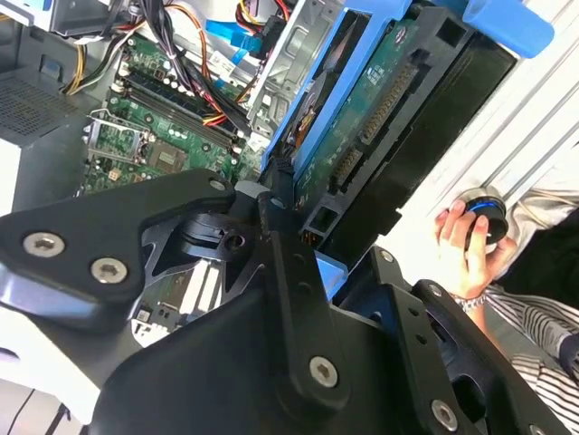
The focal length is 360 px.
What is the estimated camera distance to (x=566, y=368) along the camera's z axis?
66.3cm

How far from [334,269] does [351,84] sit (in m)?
0.064

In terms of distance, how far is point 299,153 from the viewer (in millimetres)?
155

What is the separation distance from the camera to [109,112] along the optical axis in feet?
1.363

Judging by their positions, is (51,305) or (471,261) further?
(471,261)

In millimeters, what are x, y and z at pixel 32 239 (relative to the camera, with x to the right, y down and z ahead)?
(-45, 4, 63)

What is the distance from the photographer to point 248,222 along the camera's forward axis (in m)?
0.115

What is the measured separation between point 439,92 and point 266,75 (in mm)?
207

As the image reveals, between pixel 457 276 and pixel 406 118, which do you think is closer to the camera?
pixel 406 118

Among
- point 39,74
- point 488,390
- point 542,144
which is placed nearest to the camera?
point 488,390

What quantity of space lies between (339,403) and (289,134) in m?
0.148

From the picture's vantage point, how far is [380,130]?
106 mm

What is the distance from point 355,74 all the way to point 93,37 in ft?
0.971

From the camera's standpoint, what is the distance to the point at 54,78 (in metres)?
0.416

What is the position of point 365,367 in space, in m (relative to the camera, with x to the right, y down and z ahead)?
(0.017, 0.032, 0.076)

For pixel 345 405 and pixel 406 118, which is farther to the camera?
pixel 406 118

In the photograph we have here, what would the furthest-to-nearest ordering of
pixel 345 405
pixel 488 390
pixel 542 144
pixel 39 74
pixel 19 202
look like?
pixel 542 144
pixel 39 74
pixel 19 202
pixel 488 390
pixel 345 405

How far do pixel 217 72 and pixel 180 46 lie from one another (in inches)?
2.92

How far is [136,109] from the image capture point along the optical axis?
426 millimetres

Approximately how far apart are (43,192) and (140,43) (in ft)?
0.637

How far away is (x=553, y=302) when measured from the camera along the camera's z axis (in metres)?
0.735

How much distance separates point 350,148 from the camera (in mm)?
110

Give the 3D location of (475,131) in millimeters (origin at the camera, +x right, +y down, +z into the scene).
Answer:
(236, -106, 449)
